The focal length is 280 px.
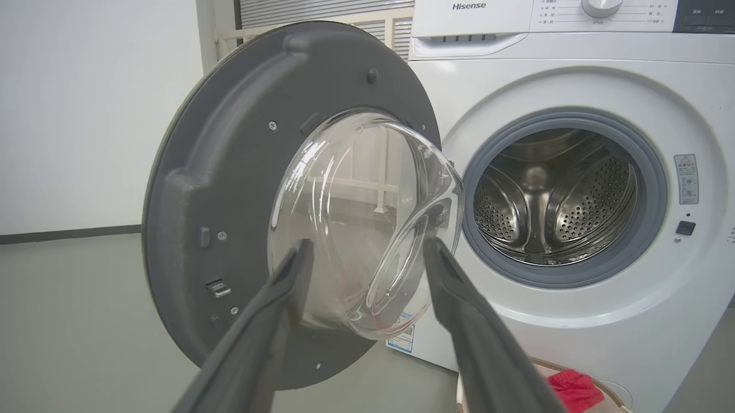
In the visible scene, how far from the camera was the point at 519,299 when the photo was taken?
1.884ft

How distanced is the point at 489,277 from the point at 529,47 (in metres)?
0.434

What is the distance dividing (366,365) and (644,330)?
554 mm

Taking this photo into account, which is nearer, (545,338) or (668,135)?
(668,135)

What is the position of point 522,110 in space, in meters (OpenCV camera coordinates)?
(0.268, -0.190, 0.482)

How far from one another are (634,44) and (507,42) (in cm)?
18.1

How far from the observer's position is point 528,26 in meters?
0.452

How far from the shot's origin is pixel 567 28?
1.386ft

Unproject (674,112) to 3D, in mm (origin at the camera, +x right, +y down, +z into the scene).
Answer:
(448, -158, 383)

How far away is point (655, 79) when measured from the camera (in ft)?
1.246

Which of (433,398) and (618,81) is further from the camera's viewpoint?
(433,398)

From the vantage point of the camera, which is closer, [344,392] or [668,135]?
[668,135]

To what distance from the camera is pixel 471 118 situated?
524 millimetres

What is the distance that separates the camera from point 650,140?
1.354 ft

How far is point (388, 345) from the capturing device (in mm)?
719

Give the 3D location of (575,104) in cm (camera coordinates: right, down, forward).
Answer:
(33.6, -18.9, 44.5)

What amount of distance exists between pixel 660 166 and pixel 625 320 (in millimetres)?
275

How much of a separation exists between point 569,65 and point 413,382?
688mm

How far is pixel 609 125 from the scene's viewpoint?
43.0cm

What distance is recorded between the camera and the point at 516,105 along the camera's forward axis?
19.06 inches

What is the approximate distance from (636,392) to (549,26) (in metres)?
0.674
